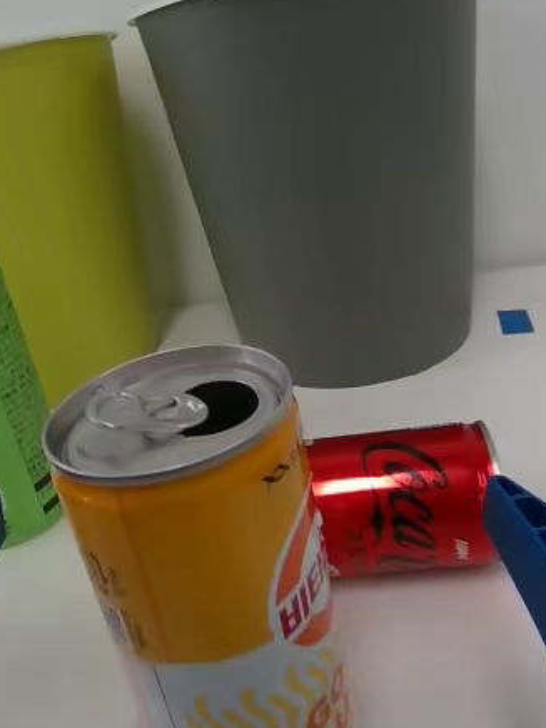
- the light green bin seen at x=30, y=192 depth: 14.8 inches
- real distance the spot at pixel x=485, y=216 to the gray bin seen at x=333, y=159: 8.8 inches
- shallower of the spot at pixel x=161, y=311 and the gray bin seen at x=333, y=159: the gray bin seen at x=333, y=159
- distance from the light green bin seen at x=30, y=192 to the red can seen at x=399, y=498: 10.9 inches
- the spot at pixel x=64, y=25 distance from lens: 18.3 inches
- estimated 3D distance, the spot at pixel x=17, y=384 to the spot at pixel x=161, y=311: 11.1 inches
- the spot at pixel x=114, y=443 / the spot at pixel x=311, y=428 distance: 9.8 inches
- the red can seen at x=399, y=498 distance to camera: 9.4 inches
